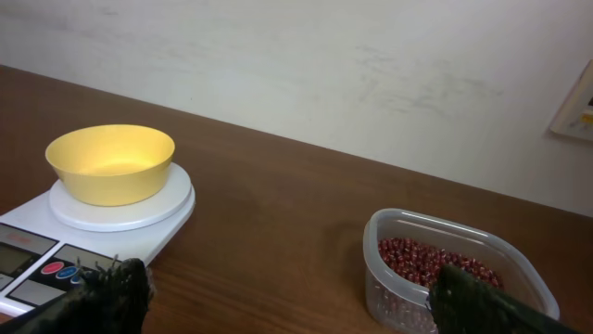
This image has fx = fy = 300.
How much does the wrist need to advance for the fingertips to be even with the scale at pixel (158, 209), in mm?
199 mm.
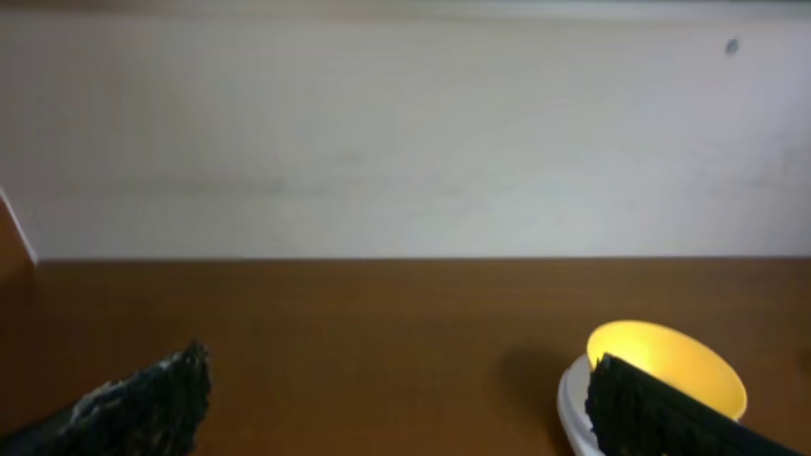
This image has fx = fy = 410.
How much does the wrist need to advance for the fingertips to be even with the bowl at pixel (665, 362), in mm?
228 mm.
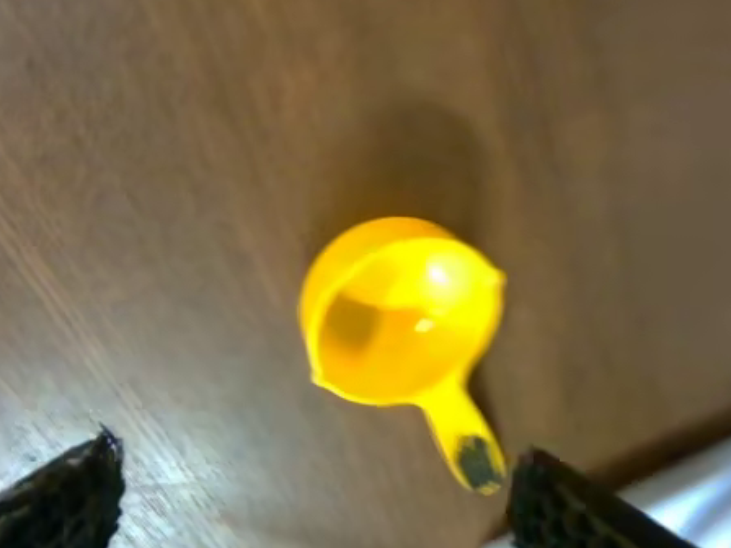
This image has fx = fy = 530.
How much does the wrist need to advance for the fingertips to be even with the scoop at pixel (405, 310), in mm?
106 mm.
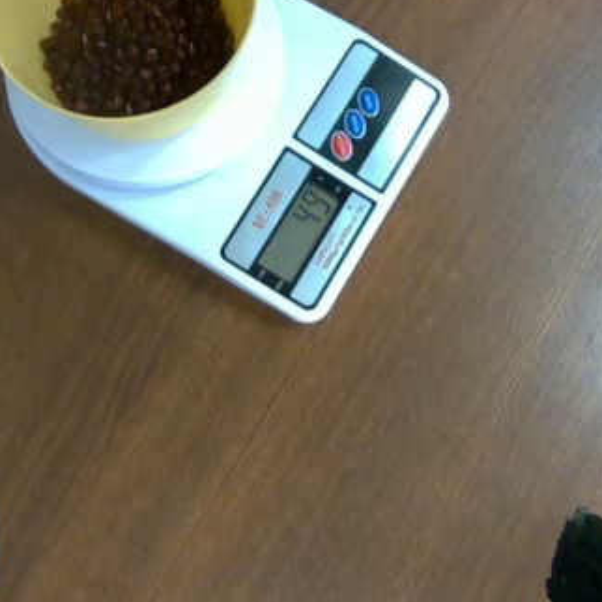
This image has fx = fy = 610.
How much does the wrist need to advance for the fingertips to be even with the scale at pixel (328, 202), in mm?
241 mm.
